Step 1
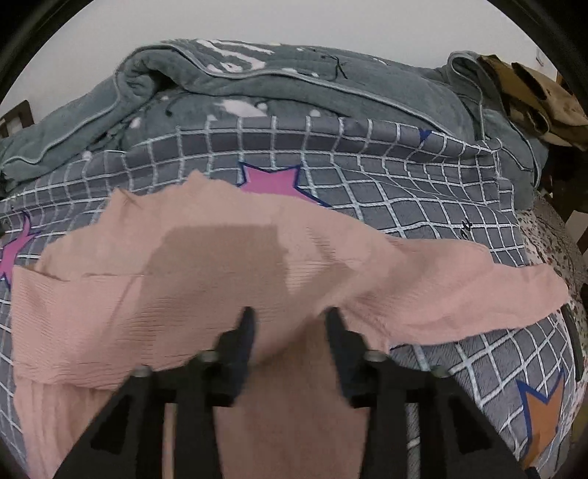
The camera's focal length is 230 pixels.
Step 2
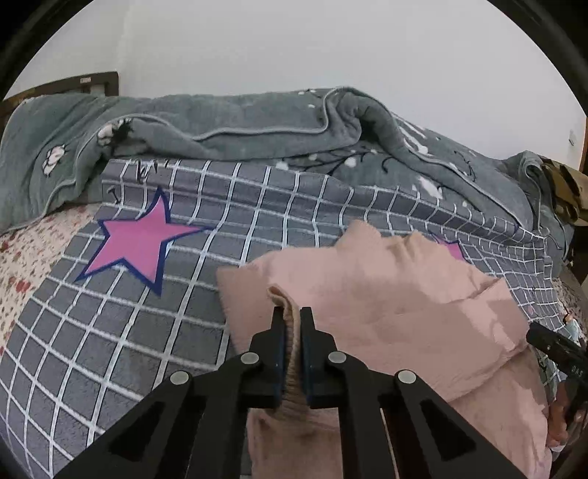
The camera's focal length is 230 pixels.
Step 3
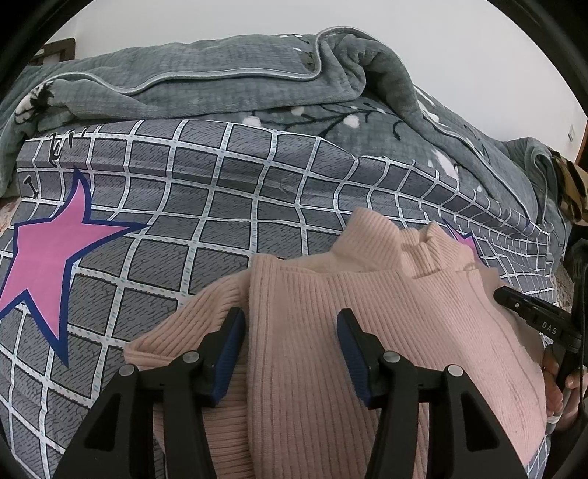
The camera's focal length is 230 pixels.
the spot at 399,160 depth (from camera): 0.23 m.
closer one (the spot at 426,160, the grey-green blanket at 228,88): The grey-green blanket at 228,88.
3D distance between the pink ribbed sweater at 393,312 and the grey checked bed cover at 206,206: 0.17 m.
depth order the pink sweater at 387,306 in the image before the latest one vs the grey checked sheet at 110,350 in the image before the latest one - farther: The pink sweater.
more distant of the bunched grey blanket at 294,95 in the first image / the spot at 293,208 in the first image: The bunched grey blanket at 294,95 in the first image.
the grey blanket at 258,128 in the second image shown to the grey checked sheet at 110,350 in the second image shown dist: 0.35 m.
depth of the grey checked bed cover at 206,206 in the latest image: 0.19 m.
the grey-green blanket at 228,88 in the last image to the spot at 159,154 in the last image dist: 0.10 m.
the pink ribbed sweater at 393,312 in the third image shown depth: 0.12 m.
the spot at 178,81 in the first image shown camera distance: 0.25 m.
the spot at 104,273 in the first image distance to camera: 0.15 m.
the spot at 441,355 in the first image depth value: 0.13 m.
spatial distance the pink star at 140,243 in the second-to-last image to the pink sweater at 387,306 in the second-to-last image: 0.28 m.
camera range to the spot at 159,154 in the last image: 0.16 m.
